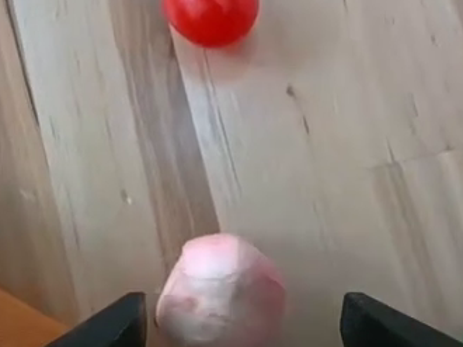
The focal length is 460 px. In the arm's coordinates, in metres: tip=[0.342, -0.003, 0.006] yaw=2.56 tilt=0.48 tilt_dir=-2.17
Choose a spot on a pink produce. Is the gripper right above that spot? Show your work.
Pink produce: pixel (222, 300)
Where the gripper would land: (254, 316)
Error right in the image ≈ -0.008 m
Error up in the image ≈ 0.004 m
Image right, in the arm's axes = (cos(yaw), sin(yaw)) = (cos(2.56), sin(2.56)) = (-0.836, 0.549)
Image up, in the arm's axes = (-sin(yaw), cos(yaw)) = (-0.549, -0.836)
Move = error right × image right + error up × image up = -0.008 × (-0.836, 0.549) + 0.004 × (-0.549, -0.836) = (0.004, -0.008) m
Target = tip + move = (0.342, -0.003) + (0.004, -0.008) = (0.346, -0.011) m
Length of the move = √(0.004² + (-0.008)²) = 0.009 m
Lined up (within 0.02 m)? 0.009 < 0.02, so yes
